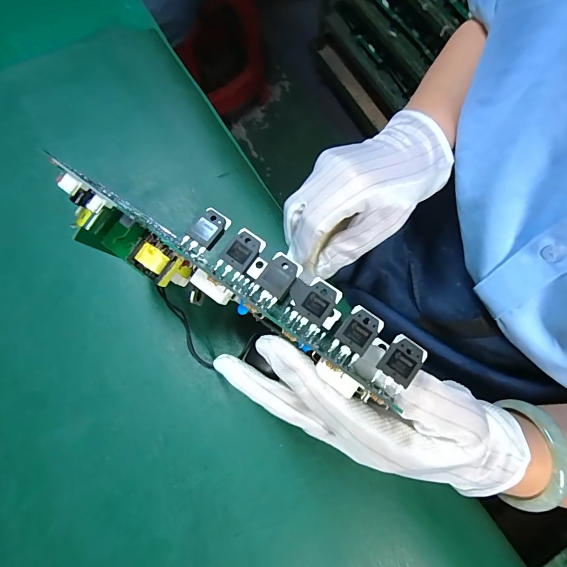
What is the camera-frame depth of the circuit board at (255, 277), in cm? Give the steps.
Edges: (48, 156), (419, 370)
Real span across the view ≈ 22.4 cm
Span in pixels = √((419 - 48)² + (370 - 156)²) = 428 px
Focal length ≈ 360 px
Distance = focal length · real span / span in pixels = 360 · 22.4 / 428 = 18.8 cm
